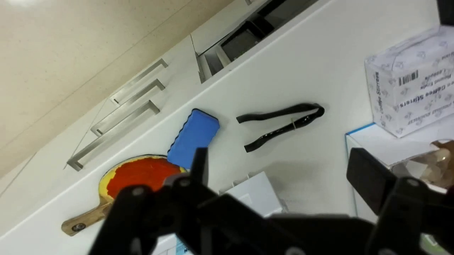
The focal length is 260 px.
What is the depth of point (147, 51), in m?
1.24
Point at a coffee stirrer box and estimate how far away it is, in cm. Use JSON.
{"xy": [411, 85], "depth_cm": 42.0}
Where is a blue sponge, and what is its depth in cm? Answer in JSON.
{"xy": [193, 138], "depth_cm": 44.6}
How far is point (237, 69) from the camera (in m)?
0.42
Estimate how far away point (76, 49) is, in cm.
118.2
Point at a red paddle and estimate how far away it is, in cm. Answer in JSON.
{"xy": [142, 177], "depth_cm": 48.1}
